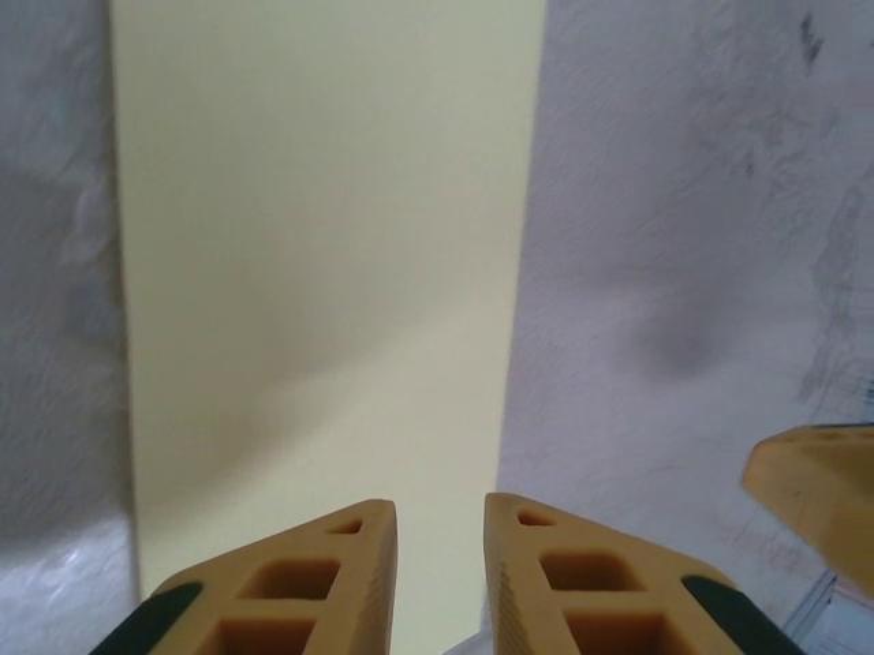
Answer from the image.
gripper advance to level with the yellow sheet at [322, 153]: 4.0 centimetres
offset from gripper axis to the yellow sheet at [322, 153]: Left by 2.3 centimetres; up by 5.6 centimetres
